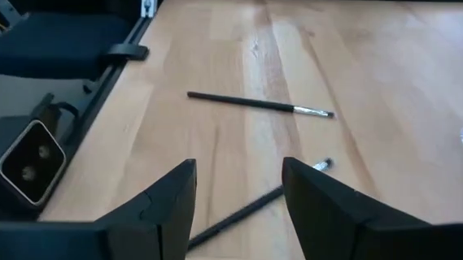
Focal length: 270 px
How far is it from the fingertips to the dark handle located at <238, 101> (inches)? Roughly is fine. Write numbers in words. -> six inches
